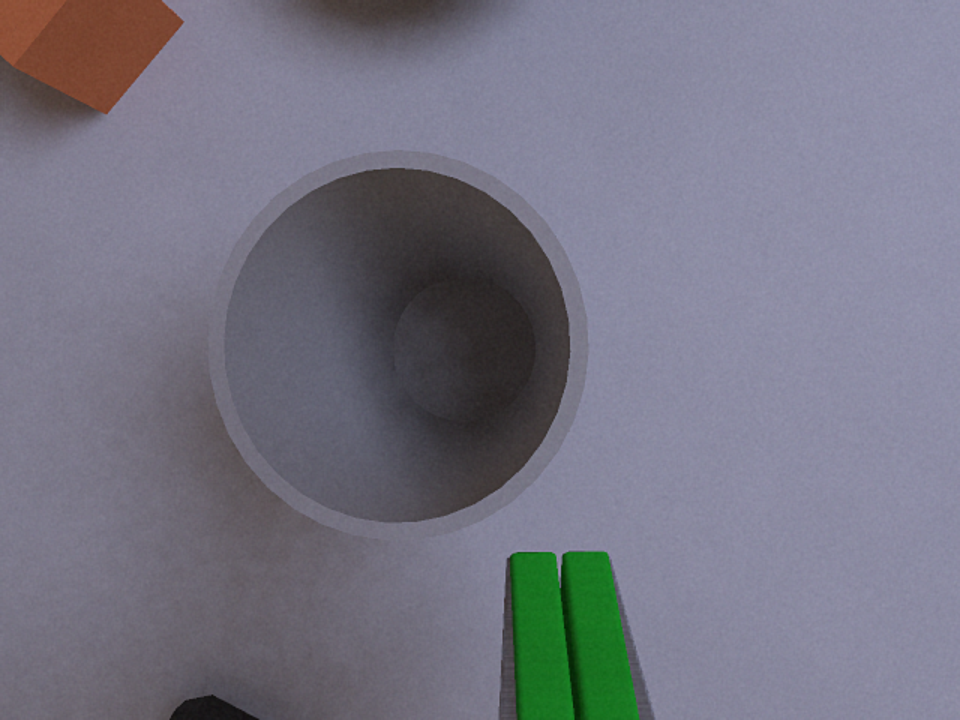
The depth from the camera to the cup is 20.3 cm.
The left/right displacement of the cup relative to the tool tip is 3.5 cm to the left.
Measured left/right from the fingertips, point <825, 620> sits 8.1 cm to the right.
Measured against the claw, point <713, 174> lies right.
